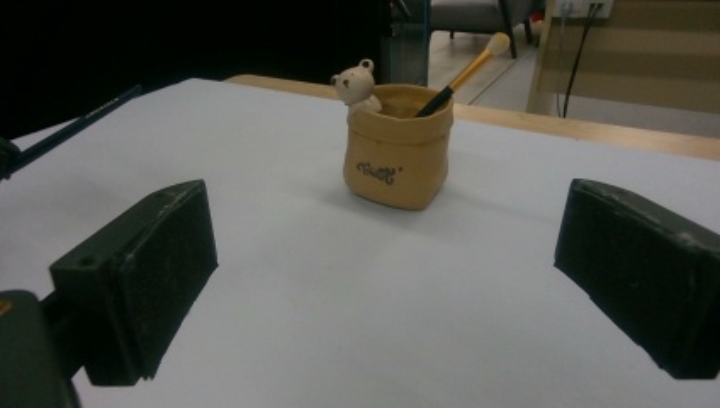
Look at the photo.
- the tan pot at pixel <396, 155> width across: 7.5 centimeters.
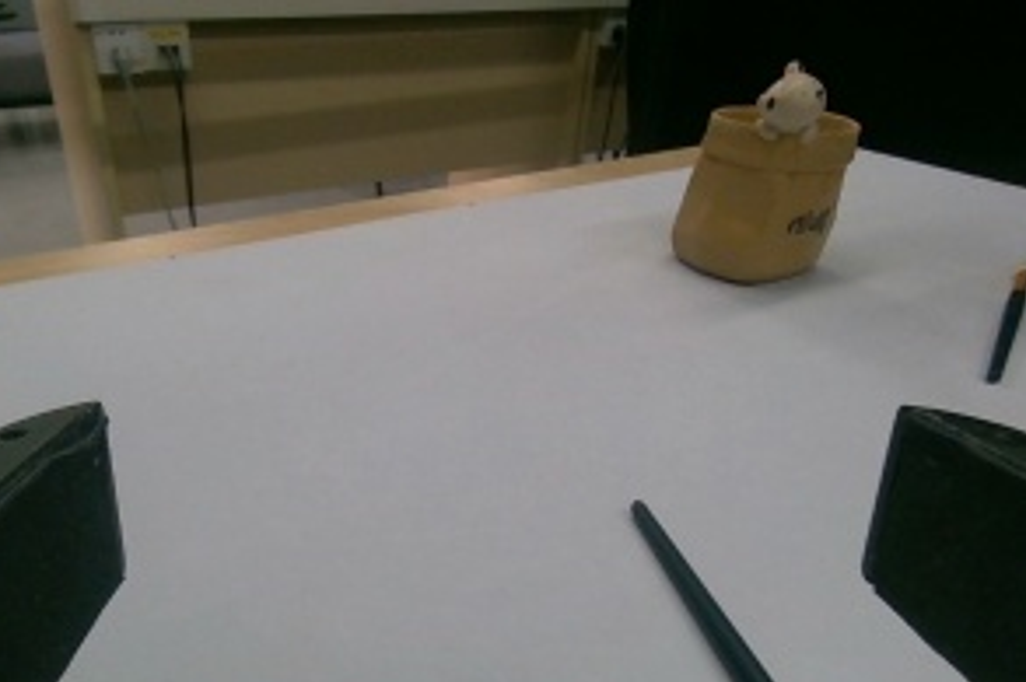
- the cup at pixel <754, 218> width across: 7.5 centimeters.
